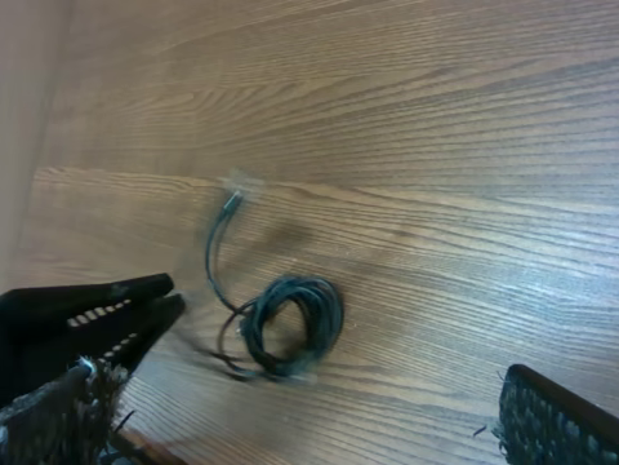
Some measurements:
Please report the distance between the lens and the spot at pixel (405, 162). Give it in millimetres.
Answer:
Depth: 398 millimetres.
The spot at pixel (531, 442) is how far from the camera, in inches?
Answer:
Somewhere near 3.2 inches.
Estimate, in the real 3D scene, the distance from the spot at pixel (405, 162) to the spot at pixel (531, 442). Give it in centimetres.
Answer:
33.7 centimetres or so.
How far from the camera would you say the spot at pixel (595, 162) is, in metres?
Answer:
Roughly 0.310 metres from the viewpoint.
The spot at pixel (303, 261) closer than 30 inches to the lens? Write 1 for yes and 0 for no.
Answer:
1
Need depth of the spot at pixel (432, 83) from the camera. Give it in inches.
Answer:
It's 15.5 inches away.
